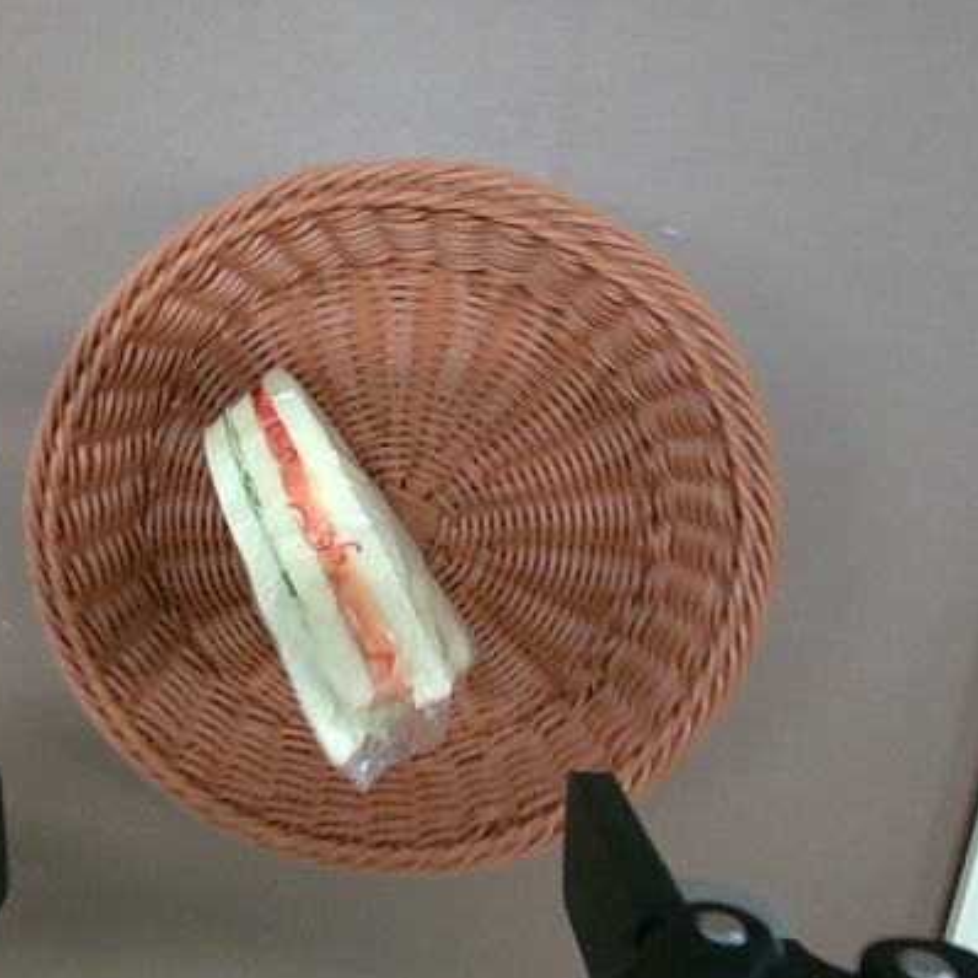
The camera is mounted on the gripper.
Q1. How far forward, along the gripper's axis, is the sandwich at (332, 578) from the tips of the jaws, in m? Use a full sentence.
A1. The approach depth from the fingertips to the sandwich at (332, 578) is about 0.170 m.

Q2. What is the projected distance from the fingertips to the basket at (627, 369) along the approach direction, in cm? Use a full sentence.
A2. The basket at (627, 369) lies ahead of the gripper tips, along the gripper axis, by 23.5 cm.

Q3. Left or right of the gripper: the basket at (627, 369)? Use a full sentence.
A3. From the hand's current position, the basket at (627, 369) is to the right.

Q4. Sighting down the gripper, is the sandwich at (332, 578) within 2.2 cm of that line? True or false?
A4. True

